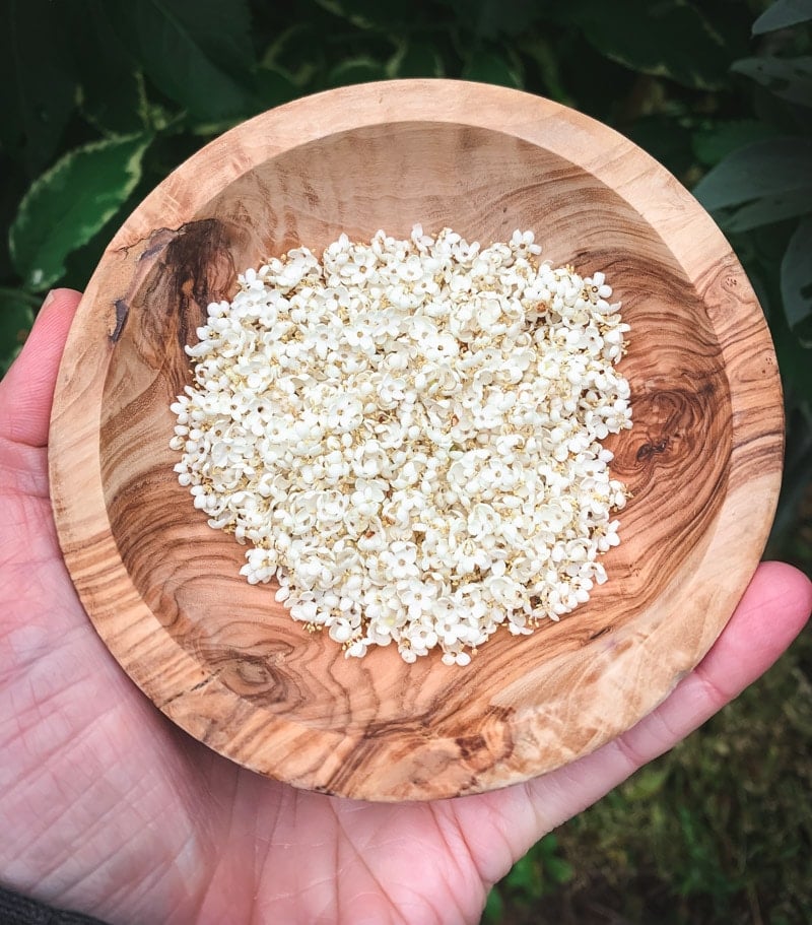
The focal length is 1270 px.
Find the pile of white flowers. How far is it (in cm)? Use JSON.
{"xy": [410, 438], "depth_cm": 22.4}
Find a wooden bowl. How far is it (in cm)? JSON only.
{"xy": [660, 461], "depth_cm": 23.0}
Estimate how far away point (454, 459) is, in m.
0.224
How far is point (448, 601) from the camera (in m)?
0.223
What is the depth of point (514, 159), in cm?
23.0
